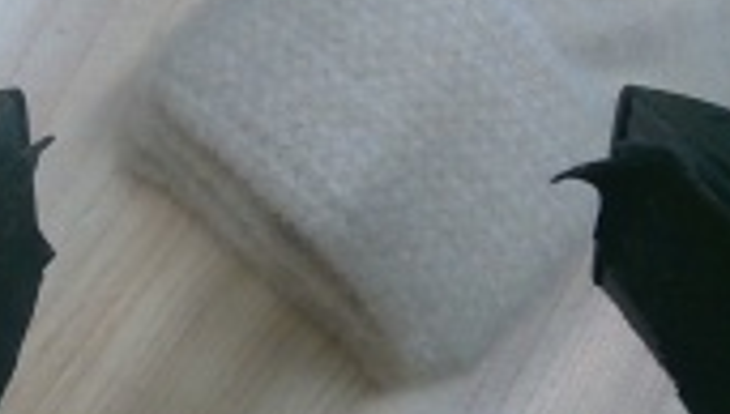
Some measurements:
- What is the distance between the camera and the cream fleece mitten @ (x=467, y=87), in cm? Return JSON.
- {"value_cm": 15.9}
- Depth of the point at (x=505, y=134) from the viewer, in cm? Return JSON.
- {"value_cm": 16.2}
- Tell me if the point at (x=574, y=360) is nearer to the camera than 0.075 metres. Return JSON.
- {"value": false}
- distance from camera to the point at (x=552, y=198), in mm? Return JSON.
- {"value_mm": 169}
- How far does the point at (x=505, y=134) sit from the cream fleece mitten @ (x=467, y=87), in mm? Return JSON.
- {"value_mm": 11}
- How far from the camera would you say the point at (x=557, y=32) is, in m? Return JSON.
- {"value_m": 0.163}
